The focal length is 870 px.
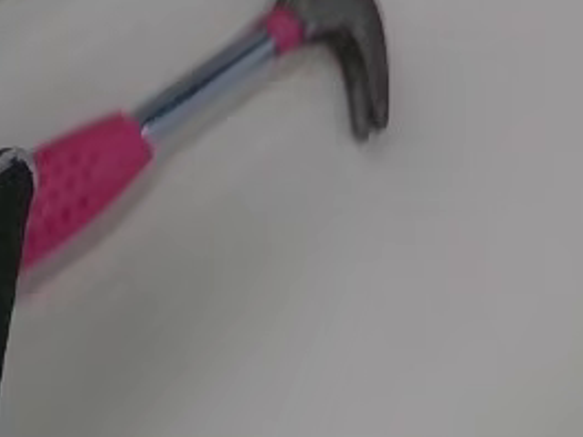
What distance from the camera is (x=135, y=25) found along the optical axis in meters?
0.22

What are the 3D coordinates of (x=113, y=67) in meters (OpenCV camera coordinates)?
(-0.045, -0.038, 0.214)

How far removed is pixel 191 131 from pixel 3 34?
52 mm

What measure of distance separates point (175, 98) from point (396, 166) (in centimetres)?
6.3

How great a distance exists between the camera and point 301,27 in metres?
0.22

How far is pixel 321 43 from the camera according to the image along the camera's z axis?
23.0 cm

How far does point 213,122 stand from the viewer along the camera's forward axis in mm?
218

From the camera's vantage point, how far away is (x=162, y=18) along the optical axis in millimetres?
221

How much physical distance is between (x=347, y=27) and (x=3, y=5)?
0.288ft

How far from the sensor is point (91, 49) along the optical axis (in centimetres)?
21.3

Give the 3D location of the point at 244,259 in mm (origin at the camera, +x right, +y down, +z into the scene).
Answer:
(-12, 10, 215)

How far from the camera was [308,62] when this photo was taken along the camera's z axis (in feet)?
0.75

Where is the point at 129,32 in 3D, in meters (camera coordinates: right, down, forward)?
(-0.042, -0.048, 0.217)

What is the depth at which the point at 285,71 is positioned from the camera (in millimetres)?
227

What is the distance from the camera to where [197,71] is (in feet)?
0.70
